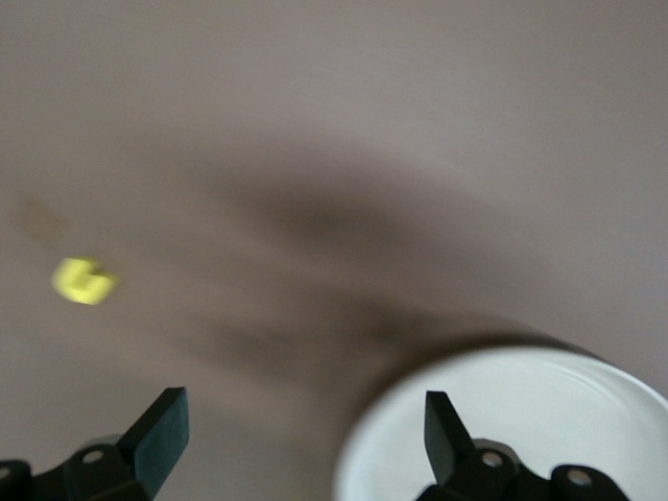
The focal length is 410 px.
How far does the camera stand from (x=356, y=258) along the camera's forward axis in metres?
0.224

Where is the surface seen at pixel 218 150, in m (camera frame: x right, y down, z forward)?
(-0.063, -0.054, 0.216)

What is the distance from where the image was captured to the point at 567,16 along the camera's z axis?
0.187 meters

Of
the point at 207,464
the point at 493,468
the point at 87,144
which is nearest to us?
the point at 493,468

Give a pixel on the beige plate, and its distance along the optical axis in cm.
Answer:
[523, 428], 23.7 cm

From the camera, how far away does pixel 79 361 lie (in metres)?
0.256

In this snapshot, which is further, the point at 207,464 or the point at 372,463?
the point at 207,464

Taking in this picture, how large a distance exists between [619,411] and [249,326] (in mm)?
217

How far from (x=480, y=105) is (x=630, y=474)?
232 mm

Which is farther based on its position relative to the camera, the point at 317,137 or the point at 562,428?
the point at 562,428

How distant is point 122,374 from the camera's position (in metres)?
0.255

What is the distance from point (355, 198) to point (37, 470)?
0.292 meters

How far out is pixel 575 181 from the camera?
20.5 centimetres

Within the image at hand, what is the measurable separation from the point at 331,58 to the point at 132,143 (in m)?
0.116

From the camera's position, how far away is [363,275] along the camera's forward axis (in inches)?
8.89

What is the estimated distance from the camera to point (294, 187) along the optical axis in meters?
0.217

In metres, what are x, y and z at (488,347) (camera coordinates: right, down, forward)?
(0.087, 0.054, 0.230)

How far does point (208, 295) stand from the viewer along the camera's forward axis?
237 mm
